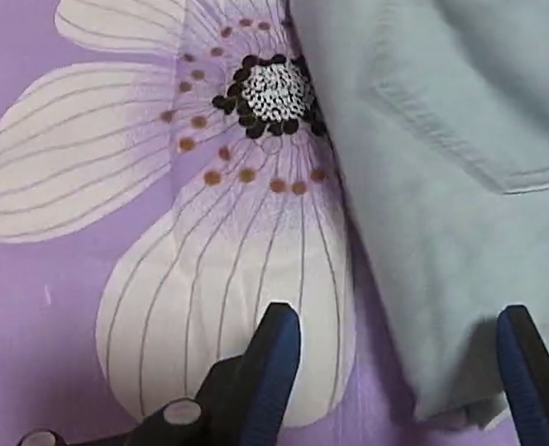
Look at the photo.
Is it more than 30 cm from the camera to point 222,163? Return a boolean. false
Is it more than 25 cm from the camera to point 360,376? Return a boolean. false
Is it more than 9.1 cm from the camera to point 373,351? Return a boolean. true
Is it more than 43 cm from the camera to point 326,10? Return a boolean. false
Is it more than 22 cm from the camera to point 449,212? Return a boolean. false
Is it more than 50 cm from the camera to point 313,92? Return a boolean. false
depth from camera for point 504,18 14.4 cm
